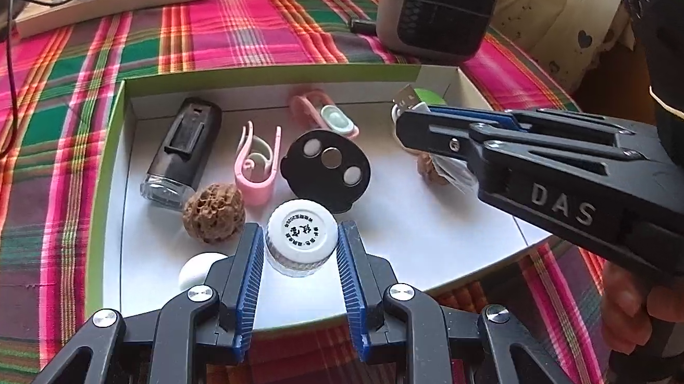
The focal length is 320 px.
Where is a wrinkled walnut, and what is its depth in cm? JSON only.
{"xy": [212, 213], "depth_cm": 13.0}
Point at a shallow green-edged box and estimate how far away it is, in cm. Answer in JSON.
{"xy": [119, 129], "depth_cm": 15.7}
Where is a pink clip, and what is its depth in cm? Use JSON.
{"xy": [257, 163], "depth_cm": 16.9}
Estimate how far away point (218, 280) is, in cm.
8.6
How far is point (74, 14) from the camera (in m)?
0.280
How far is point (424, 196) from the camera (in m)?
0.182
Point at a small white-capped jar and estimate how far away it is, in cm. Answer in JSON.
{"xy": [302, 231], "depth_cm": 11.4}
